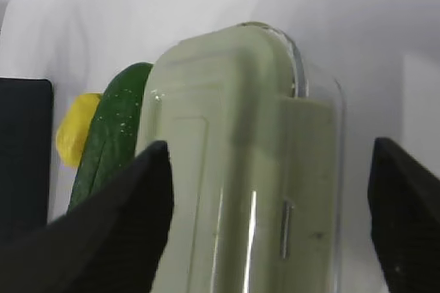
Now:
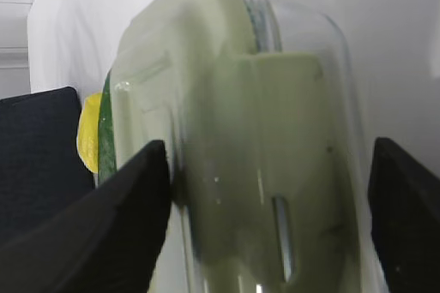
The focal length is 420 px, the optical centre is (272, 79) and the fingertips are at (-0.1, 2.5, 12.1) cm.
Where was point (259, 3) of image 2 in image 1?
[299, 62]
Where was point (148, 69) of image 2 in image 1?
[191, 86]
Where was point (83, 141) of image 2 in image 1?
[66, 134]
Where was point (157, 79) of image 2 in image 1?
[198, 95]
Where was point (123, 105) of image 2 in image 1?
[154, 110]
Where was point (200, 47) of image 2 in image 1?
[250, 82]
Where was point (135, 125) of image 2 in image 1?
[162, 129]
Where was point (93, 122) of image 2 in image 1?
[82, 119]
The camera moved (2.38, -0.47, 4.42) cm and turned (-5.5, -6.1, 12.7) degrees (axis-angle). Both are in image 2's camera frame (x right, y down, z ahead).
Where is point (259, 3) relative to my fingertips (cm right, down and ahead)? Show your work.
Match in image 1: (299, 62)
Lens distortion: small
With the camera's turn undone = (299, 62) rotated by (5.5, 6.1, -12.7) degrees = (335, 10)
Shift in x = 335 − 259 = 76 px
Pixels from centre = 335 − 272 = 63 px
Depth = (focal length × move right − pixels from centre × move ahead) ÷ shift = (420 × 2.38 − 63 × 4.42) ÷ 76 = (999.6 − 278.46) ÷ 76 = 721.14 ÷ 76 = 9.5 cm
Right of the camera = (x − centre x) × depth ÷ focal length = (259 − 272) × 9.5 ÷ 420 = -0.3 cm
Down from the camera = (y − centre y) × depth ÷ focal length = (3 − 79) × 9.5 ÷ 420 = -1.7 cm
From the fingertips = (right, down, depth) − fingertips = (-0.3, -1.7, 9.5) − (-0.1, 2.5, 12.1) = (-0.2, -4.2, -2.6) cm
Is that point where the fingertips would close? no
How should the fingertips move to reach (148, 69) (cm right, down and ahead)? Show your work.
Match in image 1: (191, 86)
Lens distortion: small
With the camera's turn undone = (191, 86) rotated by (5.5, 6.1, -12.7) degrees = (235, 59)
Shift in x = 235 − 148 = 87 px
Pixels from centre = 235 − 272 = -37 px
Depth = (focal length × move right − pixels from centre × move ahead) ÷ shift = (420 × 2.38 − (-37) × 4.42) ÷ 87 = (999.6 − (-163.54)) ÷ 87 = 1163.14 ÷ 87 = 13.4 cm
Right of the camera = (x − centre x) × depth ÷ focal length = (148 − 272) × 13.4 ÷ 420 = -4.0 cm
Down from the camera = (y − centre y) × depth ÷ focal length = (69 − 79) × 13.4 ÷ 420 = -0.3 cm
From the fingertips = (right, down, depth) − fingertips = (-4.0, -0.3, 13.4) − (-0.1, 2.5, 12.1) = (-3.9, -2.8, 1.3) cm
Is that point where the fingertips would close? no
